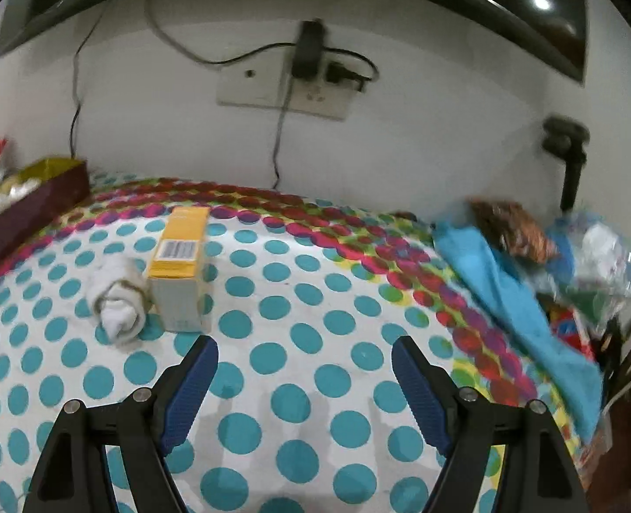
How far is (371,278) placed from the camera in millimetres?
251

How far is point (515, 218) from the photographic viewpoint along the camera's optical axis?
11.94 inches

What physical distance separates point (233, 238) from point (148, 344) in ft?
0.458

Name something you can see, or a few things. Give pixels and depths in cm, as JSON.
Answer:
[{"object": "polka-dot tablecloth", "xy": [305, 303], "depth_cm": 20.9}, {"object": "rolled white cloth", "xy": [119, 297], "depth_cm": 13.6}, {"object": "yellow box", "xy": [181, 260], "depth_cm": 14.7}]

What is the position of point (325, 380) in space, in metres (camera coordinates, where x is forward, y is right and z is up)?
(0.157, 0.007, -0.078)

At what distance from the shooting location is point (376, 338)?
0.633 ft

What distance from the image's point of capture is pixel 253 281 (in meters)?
0.218

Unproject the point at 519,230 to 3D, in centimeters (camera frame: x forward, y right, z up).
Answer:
(27.6, 26.5, 3.6)

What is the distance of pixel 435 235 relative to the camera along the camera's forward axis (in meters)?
0.344

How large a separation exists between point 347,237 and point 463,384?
196 millimetres

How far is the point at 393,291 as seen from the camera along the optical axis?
242mm

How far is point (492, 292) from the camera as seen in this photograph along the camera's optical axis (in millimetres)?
241

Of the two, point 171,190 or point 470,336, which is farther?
point 171,190

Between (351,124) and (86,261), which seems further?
(351,124)

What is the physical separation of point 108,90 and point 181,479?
0.489 m

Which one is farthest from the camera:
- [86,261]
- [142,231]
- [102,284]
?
[142,231]

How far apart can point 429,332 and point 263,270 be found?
152mm

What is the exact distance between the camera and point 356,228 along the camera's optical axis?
12.85 inches
